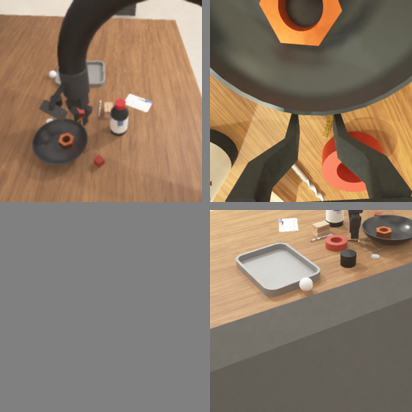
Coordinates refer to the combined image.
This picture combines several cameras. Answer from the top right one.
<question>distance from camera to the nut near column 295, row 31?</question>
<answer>0.102 m</answer>
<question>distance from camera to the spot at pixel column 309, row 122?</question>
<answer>0.161 m</answer>
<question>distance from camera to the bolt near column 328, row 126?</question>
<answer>0.154 m</answer>
